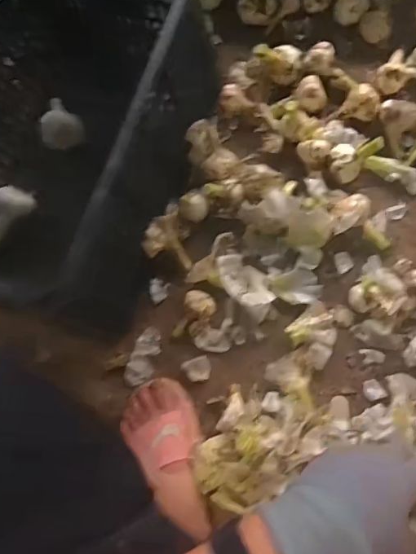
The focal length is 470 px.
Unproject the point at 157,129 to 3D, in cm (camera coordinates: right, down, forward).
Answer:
(-6.3, -19.1, 62.6)

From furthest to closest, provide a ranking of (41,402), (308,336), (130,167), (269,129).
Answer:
(269,129) → (308,336) → (130,167) → (41,402)

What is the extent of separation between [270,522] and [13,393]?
0.898ft

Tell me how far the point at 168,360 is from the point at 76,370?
14.1cm

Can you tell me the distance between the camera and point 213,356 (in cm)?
71.4

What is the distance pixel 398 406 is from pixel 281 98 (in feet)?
1.706

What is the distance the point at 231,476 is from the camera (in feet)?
2.080

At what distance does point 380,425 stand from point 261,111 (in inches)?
20.03

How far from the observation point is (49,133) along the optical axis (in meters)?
0.749

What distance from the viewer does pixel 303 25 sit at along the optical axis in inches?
31.86

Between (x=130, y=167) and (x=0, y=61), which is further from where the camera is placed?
(x=0, y=61)

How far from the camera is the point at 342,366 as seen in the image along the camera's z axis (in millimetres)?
687

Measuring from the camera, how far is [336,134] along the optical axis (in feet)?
2.347

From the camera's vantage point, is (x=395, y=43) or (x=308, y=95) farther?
(x=395, y=43)

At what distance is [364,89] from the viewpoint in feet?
2.325

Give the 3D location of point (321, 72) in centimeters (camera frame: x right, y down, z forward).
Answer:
(18.0, -31.7, 73.6)

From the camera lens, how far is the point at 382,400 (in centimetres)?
64.6

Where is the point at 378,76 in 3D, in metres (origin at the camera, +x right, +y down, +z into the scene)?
(0.267, -0.308, 0.725)

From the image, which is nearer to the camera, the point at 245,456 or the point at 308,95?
the point at 245,456

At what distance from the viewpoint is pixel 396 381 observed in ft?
2.125

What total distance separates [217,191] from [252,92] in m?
0.201

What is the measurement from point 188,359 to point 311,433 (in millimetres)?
222

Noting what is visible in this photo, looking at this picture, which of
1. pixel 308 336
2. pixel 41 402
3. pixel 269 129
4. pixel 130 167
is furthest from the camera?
pixel 269 129
